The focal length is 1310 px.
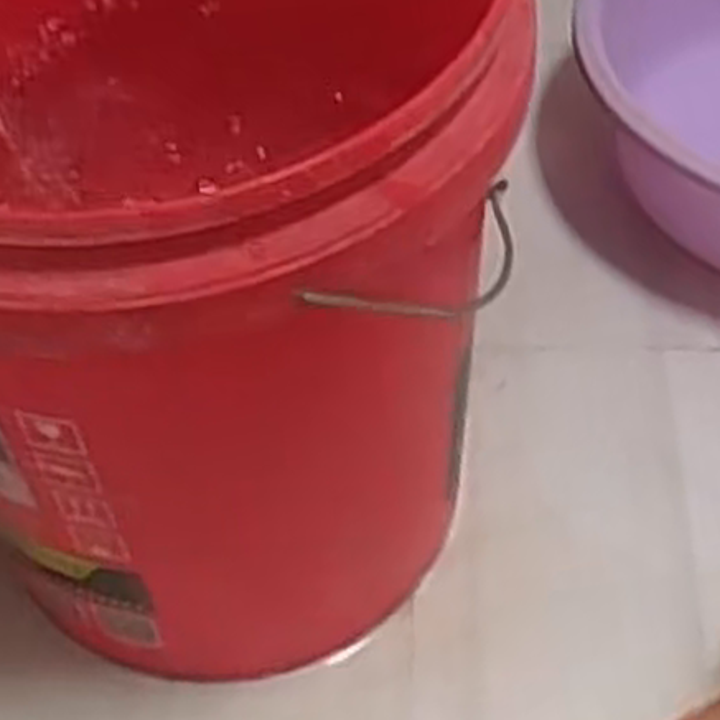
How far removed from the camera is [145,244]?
41.8 cm

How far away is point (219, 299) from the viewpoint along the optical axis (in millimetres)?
436

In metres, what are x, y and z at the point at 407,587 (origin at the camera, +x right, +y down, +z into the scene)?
(0.026, 0.123, 0.732)

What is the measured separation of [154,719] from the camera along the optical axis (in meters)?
0.697

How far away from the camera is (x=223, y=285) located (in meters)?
0.432

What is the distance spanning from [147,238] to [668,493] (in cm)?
48.5

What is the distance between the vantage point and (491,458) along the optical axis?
78.5cm

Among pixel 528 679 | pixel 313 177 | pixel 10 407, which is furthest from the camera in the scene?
pixel 528 679

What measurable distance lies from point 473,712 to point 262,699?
0.368ft

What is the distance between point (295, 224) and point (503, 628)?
15.02 inches

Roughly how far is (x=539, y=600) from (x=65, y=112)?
1.240ft

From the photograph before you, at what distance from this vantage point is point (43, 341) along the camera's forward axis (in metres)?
0.453

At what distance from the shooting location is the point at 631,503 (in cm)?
80.4

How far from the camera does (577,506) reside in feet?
2.582

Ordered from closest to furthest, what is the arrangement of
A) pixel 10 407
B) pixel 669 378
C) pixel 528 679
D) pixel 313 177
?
1. pixel 313 177
2. pixel 10 407
3. pixel 528 679
4. pixel 669 378

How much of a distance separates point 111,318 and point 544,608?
402 millimetres

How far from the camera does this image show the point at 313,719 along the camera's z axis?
0.701 m

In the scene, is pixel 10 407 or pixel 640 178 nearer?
pixel 10 407

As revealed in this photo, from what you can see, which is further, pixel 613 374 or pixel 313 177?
pixel 613 374

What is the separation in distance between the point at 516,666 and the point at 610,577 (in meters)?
0.081

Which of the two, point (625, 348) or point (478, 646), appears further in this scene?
point (625, 348)

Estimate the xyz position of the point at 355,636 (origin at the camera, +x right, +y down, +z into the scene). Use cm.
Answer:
(-0.3, 14.8, 72.4)

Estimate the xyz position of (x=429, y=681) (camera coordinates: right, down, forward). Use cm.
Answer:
(3.7, 17.1, 72.2)
